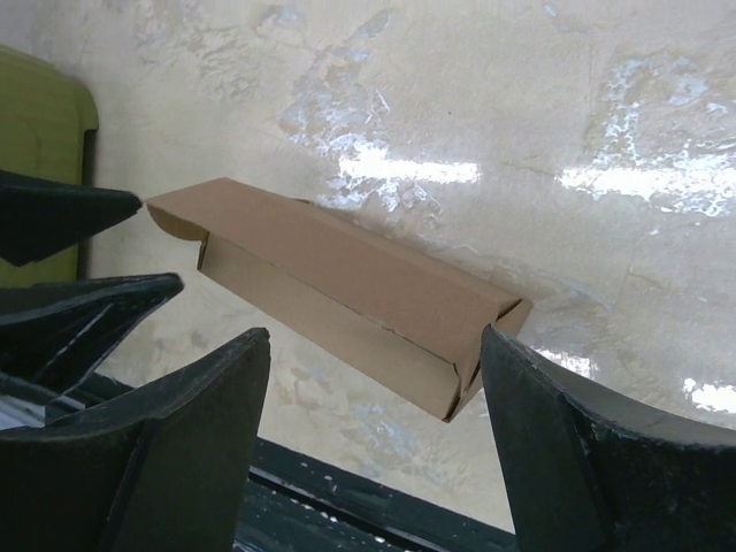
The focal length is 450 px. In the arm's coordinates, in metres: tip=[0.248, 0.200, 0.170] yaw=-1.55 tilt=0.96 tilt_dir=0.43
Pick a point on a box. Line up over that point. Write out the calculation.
Box: pixel (345, 288)
Spot straight below the gripper: (410, 327)
Gap right in the picture ≈ -0.031 m
Gap up in the picture ≈ 0.015 m
Picture right, in the arm's axes = (cos(yaw), sin(yaw)) = (cos(-1.55), sin(-1.55)) = (0.021, -1.000)
Picture up, in the arm's axes = (-sin(yaw), cos(yaw)) = (1.000, 0.021)
Move = gap right · picture right + gap up · picture up = -0.031 · (0.021, -1.000) + 0.015 · (1.000, 0.021) = (0.014, 0.031) m
Target = tip + move = (0.248, 0.200) + (0.014, 0.031) = (0.262, 0.231) m
Length of the move = √(0.014² + 0.031²) = 0.034 m
Already lined up (within 0.02 m)? 0.034 ≥ 0.02, so no
